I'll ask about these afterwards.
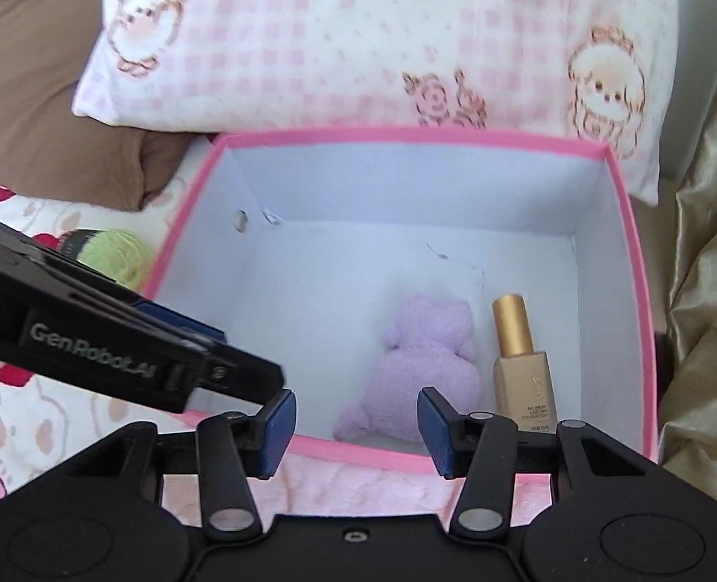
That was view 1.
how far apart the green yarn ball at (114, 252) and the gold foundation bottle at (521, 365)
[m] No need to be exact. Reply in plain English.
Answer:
In the real scene, the green yarn ball at (114, 252) and the gold foundation bottle at (521, 365) are separated by 0.35m, point to point.
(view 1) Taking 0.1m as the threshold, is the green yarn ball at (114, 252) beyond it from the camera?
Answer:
yes
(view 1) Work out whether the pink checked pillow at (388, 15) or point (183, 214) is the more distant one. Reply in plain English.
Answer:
Measured from the camera, the farther of the pink checked pillow at (388, 15) and point (183, 214) is the pink checked pillow at (388, 15).
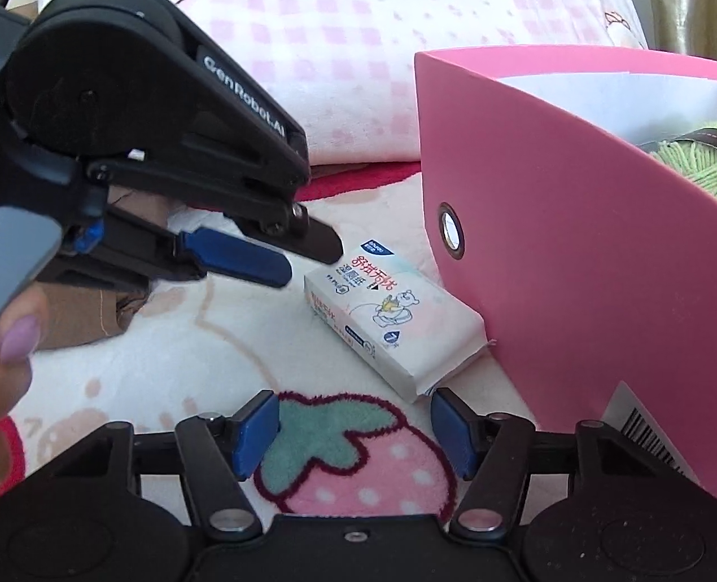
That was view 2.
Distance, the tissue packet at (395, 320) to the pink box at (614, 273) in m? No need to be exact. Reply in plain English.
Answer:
The estimated distance from the pink box at (614, 273) to the tissue packet at (395, 320) is 0.09m.
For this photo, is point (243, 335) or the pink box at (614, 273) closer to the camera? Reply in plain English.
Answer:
Comparing point (243, 335) and the pink box at (614, 273), the smaller distance from the camera belongs to the pink box at (614, 273).
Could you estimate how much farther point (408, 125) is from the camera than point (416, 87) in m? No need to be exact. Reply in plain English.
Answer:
Seen from the camera, point (408, 125) lies further off than point (416, 87) by about 0.11m.
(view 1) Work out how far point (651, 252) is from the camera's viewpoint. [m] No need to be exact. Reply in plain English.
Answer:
The distance between the lens and point (651, 252) is 0.52m.
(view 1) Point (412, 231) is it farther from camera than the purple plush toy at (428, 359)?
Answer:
yes
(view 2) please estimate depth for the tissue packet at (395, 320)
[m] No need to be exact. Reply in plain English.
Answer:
Looking through the camera, the tissue packet at (395, 320) is about 0.16m away.
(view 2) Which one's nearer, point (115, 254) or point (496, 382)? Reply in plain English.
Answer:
When point (115, 254) and point (496, 382) are compared by distance to the camera, the closer is point (115, 254).
